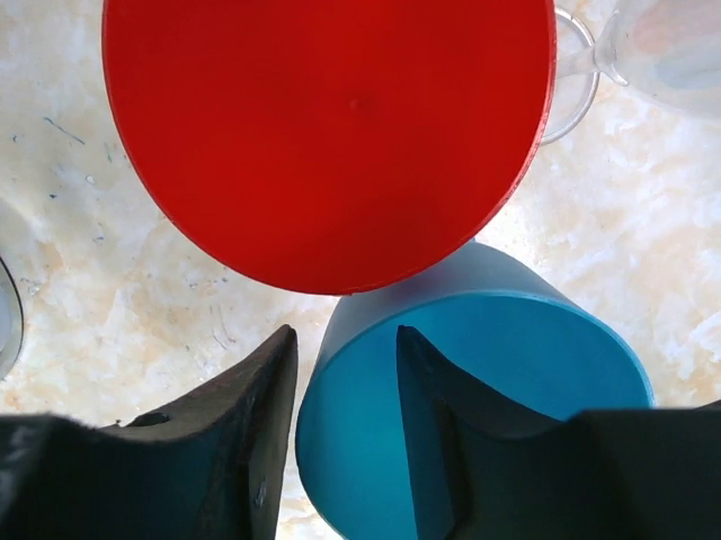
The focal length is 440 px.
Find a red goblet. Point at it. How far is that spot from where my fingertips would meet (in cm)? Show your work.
Where the fingertips would meet: at (349, 333), depth ≈ 14.9 cm
Red goblet: at (327, 124), depth ≈ 8.5 cm
Forward = object depth - fingertip depth = 8.5 - 14.9 = -6.4 cm
Right of the fingertips ≈ -0.3 cm
Down from the fingertips ≈ -4.9 cm
Straight-line distance = √(forward² + right² + down²) = √((-6.4)² + (-0.3)² + (-4.9)²) = 8.1 cm
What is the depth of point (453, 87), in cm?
8.2
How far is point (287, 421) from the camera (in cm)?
12.8
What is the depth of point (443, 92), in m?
0.08
